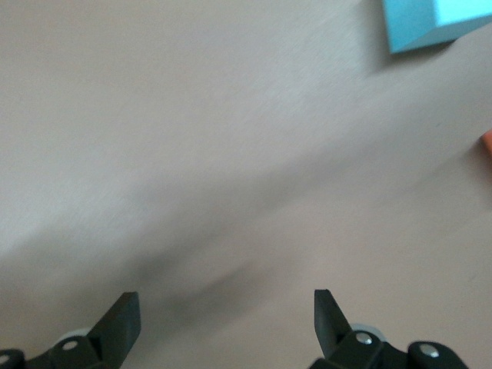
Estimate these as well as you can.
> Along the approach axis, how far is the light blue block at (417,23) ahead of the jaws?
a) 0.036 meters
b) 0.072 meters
b
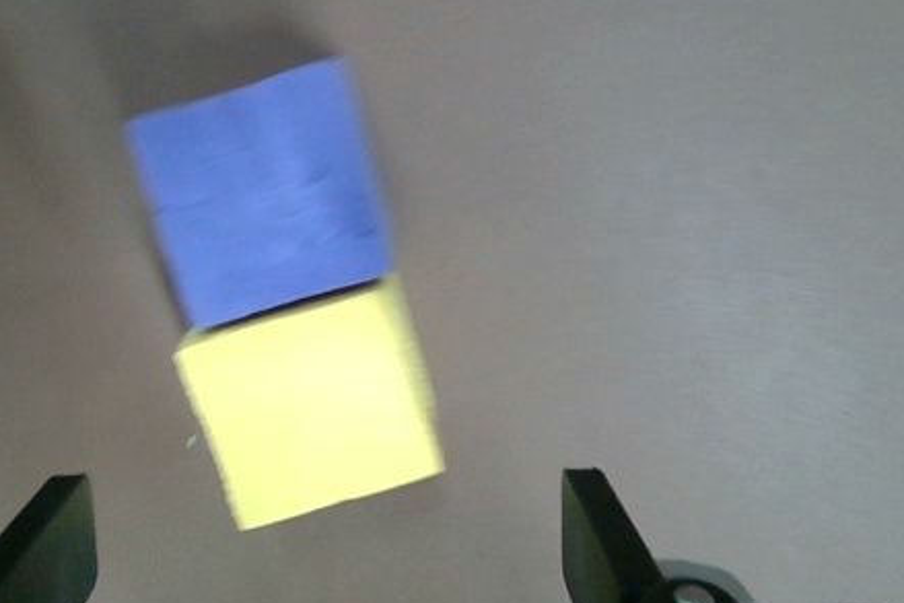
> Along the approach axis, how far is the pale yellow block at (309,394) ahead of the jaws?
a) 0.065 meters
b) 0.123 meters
a
